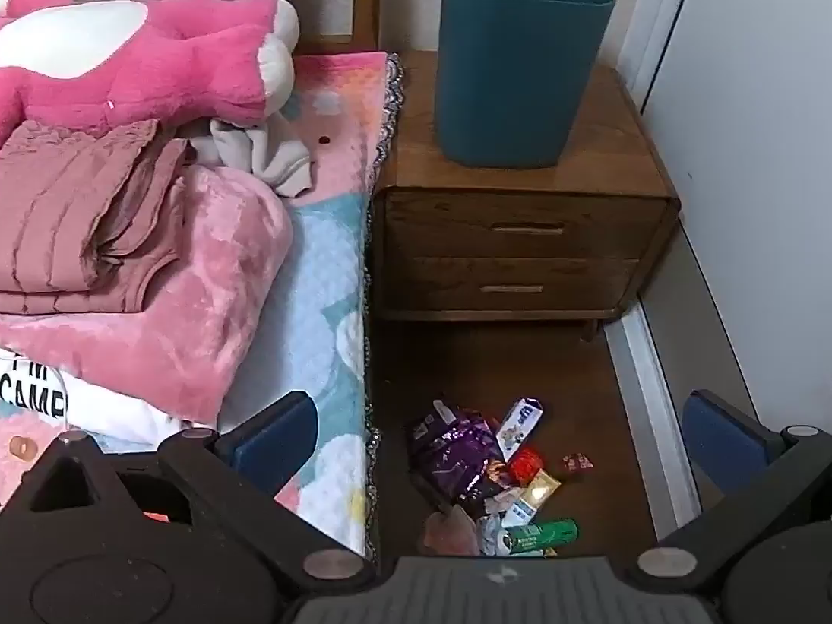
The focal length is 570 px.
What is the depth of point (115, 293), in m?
0.428
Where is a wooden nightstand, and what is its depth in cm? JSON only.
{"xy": [530, 210], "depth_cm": 86.5}
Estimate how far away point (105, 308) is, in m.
0.429
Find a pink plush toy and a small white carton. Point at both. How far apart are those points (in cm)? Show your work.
Pink plush toy: at (105, 66), depth ≈ 54.8 cm
Small white carton: at (519, 423), depth ≈ 98.8 cm
Difference across the image ≈ 75.0 cm
Depth difference = 98.8 − 54.8 = 44.0 cm
Total distance = √(difference across the image² + depth difference²) = √(75.0² + 44.0²) = 87.0 cm
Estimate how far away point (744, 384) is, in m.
0.823
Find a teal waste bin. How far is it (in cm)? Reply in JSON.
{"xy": [519, 58], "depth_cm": 68.0}
